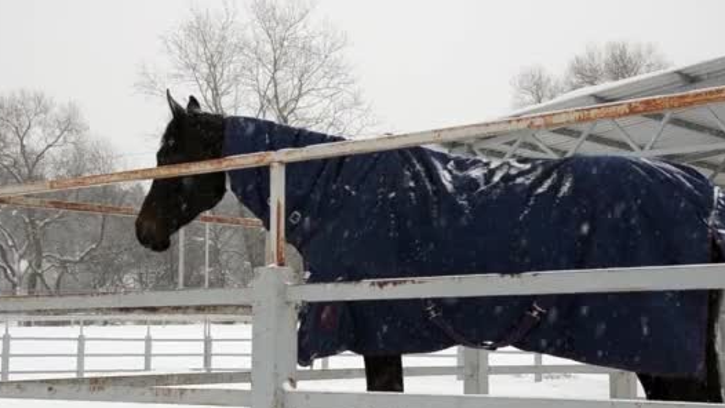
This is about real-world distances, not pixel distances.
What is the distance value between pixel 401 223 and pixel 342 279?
0.30 m

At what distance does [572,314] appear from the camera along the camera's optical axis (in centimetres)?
271

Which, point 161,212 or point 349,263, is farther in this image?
point 161,212

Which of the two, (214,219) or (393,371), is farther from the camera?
(214,219)

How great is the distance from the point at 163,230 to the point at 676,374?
2234 mm

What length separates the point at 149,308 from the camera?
125 inches

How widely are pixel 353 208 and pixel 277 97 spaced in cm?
2689

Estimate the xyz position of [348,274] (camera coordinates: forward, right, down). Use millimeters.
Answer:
(2988, -53, 259)

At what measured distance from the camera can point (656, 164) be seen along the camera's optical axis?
300 cm

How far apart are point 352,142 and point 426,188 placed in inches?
22.9

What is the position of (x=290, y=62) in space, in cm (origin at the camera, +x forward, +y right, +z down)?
(3018, -266, -519)

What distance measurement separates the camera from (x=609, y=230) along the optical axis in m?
2.79

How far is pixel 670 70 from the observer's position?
385 inches

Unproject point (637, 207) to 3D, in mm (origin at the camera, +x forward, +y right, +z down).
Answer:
(2824, 944, 12)

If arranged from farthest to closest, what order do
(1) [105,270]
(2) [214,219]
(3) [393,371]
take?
(1) [105,270], (2) [214,219], (3) [393,371]

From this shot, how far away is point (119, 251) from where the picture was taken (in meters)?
34.6

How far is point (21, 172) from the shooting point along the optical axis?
1487 inches

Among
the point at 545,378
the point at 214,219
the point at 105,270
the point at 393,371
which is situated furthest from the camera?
the point at 105,270

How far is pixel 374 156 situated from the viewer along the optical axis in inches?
124

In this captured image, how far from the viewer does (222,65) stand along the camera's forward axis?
30.5 m

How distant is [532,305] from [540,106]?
8.52 meters

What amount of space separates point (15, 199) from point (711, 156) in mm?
10361

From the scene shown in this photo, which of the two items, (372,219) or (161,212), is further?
(161,212)
